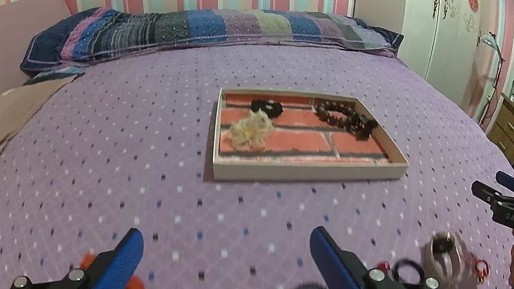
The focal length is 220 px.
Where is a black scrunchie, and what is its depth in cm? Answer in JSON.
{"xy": [266, 108], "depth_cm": 43.7}
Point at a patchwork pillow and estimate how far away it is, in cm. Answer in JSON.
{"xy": [210, 29], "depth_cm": 87.4}
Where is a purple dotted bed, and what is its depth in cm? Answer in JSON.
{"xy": [188, 145], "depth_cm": 37.8}
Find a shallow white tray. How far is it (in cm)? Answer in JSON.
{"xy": [308, 170], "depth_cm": 29.4}
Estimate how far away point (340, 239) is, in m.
0.236
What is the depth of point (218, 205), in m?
0.283
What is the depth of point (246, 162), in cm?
29.2
